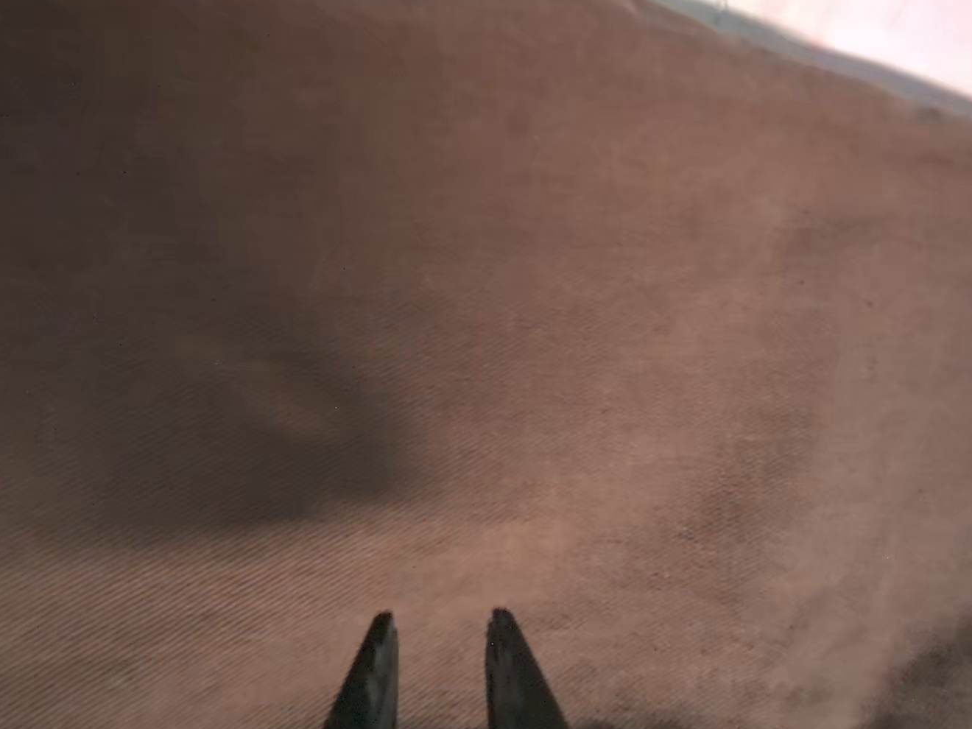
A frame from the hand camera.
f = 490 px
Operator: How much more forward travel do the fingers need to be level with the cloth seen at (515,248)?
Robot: 5.7 centimetres
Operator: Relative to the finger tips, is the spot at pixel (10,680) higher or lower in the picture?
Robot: lower
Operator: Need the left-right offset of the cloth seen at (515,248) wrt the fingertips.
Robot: 2.0 centimetres to the right
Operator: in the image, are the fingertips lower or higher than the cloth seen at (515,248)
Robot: lower
